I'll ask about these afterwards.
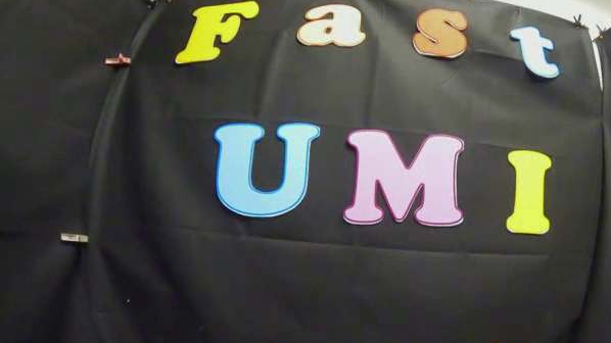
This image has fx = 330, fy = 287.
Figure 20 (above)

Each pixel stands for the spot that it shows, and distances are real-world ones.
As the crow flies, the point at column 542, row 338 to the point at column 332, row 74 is 122 cm.
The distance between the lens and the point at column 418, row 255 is 86 cm.
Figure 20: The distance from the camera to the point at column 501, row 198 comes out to 88 cm.
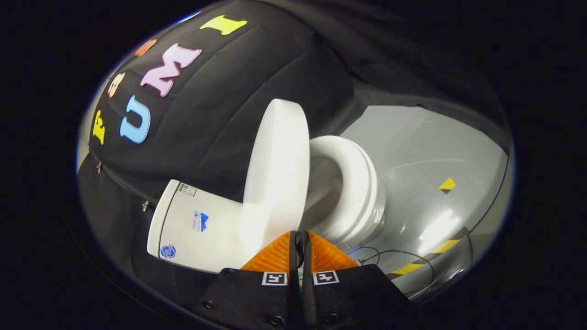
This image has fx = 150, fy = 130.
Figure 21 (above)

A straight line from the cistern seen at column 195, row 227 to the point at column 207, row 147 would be 57 cm long.
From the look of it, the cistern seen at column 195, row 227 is 34 cm from the camera.
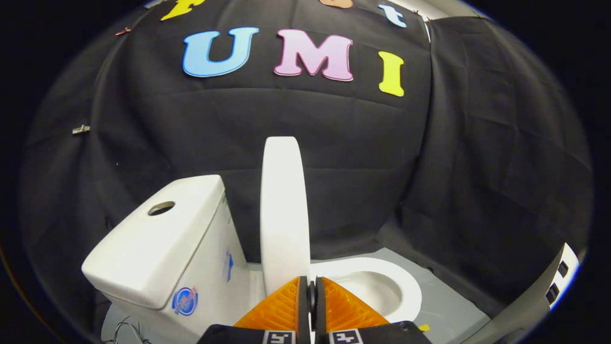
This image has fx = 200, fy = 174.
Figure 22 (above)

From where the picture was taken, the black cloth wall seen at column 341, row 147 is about 88 cm away.
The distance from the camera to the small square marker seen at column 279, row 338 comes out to 5 cm.
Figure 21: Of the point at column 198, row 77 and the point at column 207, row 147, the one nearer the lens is the point at column 198, row 77.
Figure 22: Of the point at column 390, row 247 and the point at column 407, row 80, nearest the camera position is the point at column 407, row 80.
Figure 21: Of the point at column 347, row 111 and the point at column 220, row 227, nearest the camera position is the point at column 220, row 227.
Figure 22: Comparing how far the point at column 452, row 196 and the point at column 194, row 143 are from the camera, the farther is the point at column 452, row 196.
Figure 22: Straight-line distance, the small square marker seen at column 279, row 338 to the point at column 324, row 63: 94 cm.
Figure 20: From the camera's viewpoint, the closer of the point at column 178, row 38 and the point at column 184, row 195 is the point at column 184, row 195.
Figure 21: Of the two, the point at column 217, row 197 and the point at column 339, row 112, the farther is the point at column 339, row 112.
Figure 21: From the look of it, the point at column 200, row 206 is 41 cm from the camera.
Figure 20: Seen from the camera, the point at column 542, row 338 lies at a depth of 75 cm.
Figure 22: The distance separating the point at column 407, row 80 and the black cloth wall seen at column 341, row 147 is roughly 60 cm.
